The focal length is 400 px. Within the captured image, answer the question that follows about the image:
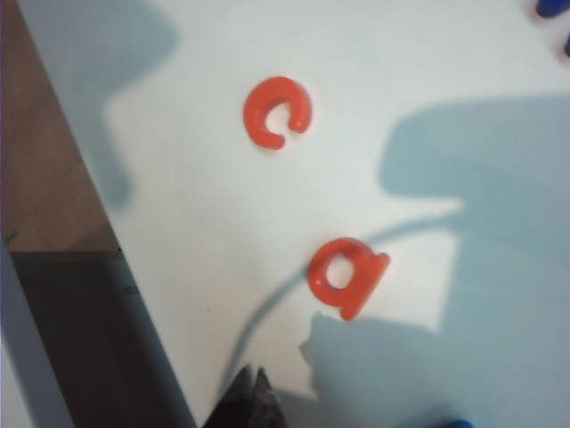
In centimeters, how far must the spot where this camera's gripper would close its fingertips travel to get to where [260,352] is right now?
4.9

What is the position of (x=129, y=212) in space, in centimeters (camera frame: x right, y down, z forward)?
(-6.8, 0.0, 17.3)

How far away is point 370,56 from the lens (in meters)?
0.126

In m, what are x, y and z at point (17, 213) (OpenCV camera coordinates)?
(-0.913, 0.003, 1.362)

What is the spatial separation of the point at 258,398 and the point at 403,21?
11.0cm

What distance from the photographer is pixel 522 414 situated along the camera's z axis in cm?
10.7

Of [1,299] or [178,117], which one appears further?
[1,299]

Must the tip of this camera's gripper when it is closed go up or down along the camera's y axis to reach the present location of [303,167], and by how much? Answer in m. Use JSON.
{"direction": "up", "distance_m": 0.052}

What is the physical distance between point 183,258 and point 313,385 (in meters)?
0.068

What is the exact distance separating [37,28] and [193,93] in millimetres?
109

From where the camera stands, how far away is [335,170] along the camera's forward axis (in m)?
0.131

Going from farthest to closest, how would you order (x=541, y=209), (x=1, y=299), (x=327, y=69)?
1. (x=1, y=299)
2. (x=327, y=69)
3. (x=541, y=209)

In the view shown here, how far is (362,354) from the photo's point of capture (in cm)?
12.7

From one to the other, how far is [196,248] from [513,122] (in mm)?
114

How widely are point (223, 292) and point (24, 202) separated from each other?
1.464m

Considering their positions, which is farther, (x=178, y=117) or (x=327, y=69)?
(x=178, y=117)

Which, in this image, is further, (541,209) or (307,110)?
(307,110)

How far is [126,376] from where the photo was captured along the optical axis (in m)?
0.399

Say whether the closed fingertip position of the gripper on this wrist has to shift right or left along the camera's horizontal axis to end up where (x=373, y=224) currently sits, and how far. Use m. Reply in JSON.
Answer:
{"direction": "right", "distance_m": 0.035}

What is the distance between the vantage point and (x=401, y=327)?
0.398 ft

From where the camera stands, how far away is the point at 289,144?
0.138 m

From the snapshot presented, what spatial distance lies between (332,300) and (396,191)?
1.55 inches

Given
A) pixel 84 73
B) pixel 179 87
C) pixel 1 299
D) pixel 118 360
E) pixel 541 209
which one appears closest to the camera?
pixel 541 209

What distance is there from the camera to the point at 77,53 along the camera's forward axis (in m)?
0.188

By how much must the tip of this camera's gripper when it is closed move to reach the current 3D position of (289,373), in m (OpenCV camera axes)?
(0.009, 0.017, 0.043)

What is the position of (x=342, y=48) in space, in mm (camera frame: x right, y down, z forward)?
(17, -53, 130)

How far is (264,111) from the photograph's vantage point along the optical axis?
141mm
